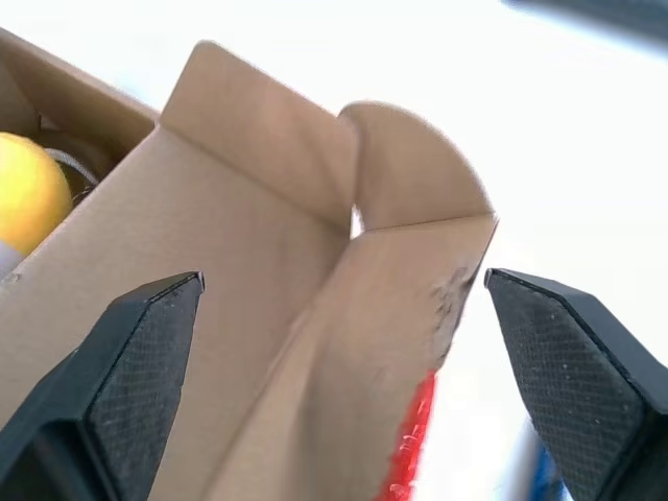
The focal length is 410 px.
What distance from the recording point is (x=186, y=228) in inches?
6.22

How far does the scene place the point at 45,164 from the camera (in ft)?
0.492

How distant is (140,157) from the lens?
15.8 cm

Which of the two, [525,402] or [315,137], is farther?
[315,137]

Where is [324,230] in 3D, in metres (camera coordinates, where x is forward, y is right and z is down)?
(0.199, -0.002, -0.010)

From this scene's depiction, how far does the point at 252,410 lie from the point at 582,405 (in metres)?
0.106

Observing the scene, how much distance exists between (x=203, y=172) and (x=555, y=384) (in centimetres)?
14.7

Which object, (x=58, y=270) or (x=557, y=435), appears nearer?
(x=557, y=435)

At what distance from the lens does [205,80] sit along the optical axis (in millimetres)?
155

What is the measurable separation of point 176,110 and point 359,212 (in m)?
0.090

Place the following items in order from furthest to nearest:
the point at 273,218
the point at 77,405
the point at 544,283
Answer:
the point at 273,218 > the point at 544,283 > the point at 77,405

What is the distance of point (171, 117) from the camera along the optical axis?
0.166m

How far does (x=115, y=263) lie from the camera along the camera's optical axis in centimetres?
13.8

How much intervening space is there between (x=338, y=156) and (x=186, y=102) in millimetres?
64

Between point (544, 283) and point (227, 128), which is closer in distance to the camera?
point (544, 283)

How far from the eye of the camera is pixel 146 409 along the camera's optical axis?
0.229 feet

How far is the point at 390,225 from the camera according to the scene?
178 mm

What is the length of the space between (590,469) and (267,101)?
0.148 meters

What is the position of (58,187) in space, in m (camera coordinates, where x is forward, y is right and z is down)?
(0.151, -0.101, -0.024)

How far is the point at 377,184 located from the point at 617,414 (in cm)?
12.7

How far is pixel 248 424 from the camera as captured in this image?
0.139 m

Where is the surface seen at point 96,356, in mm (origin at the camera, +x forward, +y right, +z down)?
(62, -35, 16)

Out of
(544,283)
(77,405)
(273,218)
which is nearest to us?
(77,405)
